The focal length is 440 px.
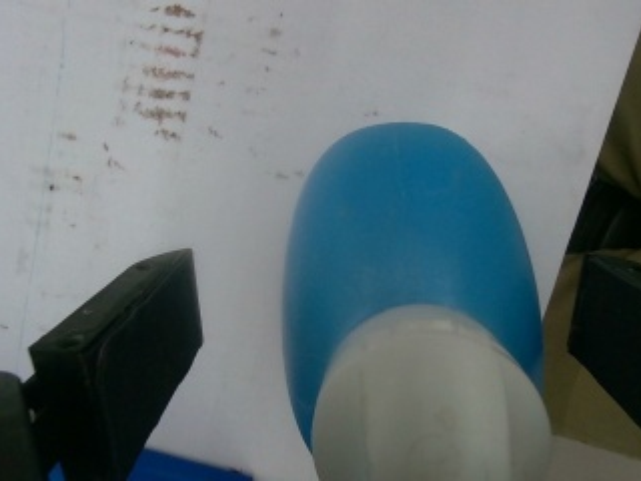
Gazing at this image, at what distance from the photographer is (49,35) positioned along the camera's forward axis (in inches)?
9.80

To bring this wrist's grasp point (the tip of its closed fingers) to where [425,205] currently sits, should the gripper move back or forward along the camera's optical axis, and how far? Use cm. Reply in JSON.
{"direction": "back", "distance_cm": 3.3}

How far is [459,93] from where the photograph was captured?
0.228 m

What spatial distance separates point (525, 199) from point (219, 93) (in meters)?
0.177

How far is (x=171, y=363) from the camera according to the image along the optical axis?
0.278 feet

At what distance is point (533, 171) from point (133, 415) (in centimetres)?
22.4

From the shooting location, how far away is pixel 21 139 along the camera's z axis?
0.259 m

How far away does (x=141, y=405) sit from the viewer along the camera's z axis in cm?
7.4

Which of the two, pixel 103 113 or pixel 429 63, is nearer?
pixel 429 63

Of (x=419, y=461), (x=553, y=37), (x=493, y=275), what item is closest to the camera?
(x=419, y=461)

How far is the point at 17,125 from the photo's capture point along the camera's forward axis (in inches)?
10.17

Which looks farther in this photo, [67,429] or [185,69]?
[185,69]

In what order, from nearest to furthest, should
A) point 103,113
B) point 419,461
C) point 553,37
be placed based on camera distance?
point 419,461, point 553,37, point 103,113

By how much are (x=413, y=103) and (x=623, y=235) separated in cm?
30.2

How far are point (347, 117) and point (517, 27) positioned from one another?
0.100 m

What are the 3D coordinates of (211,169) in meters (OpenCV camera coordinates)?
(-0.061, -0.040, 0.248)

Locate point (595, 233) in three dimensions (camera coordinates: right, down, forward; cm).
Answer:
(27.1, -0.7, 41.3)

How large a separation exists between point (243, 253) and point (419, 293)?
0.193m

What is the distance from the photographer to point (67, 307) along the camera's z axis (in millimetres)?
270

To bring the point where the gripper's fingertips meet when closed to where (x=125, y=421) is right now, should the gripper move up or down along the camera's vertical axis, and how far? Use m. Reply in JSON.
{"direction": "down", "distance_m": 0.021}

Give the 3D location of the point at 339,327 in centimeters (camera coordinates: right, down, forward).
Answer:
(0.3, 1.3, 6.4)

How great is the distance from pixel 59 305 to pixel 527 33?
12.16 inches

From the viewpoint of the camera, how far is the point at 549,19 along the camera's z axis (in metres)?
0.219

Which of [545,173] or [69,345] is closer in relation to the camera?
[69,345]

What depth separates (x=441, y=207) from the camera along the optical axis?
0.080 m

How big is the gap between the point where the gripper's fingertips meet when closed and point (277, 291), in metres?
0.147

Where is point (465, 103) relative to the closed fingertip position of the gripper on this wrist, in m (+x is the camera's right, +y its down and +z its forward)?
(0.063, -0.081, 0.115)
